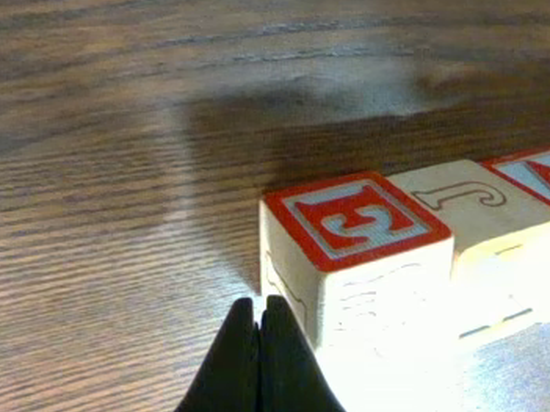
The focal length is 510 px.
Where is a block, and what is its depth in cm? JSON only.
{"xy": [354, 245], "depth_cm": 9.6}
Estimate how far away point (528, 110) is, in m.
0.135
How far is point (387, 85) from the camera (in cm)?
11.4
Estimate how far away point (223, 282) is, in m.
0.118
